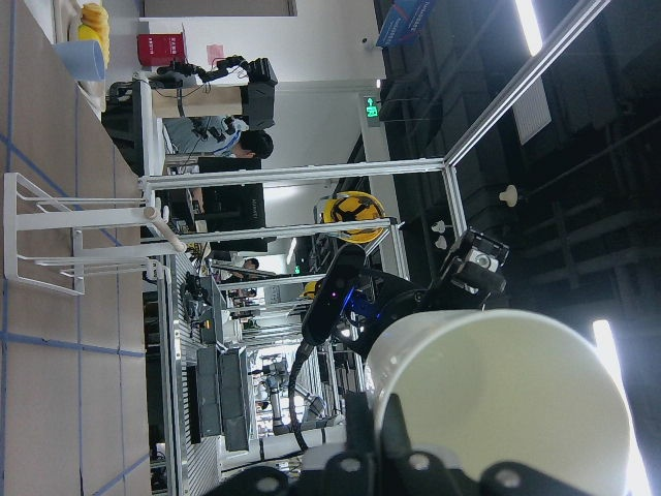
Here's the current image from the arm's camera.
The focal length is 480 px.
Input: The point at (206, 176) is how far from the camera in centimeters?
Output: About 132 centimeters
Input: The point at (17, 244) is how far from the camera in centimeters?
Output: About 57 centimeters
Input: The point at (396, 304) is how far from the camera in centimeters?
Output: About 34 centimeters
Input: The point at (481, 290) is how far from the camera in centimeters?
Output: About 27 centimeters
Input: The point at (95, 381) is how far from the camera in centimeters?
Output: About 84 centimeters
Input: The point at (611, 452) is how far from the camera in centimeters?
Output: About 16 centimeters
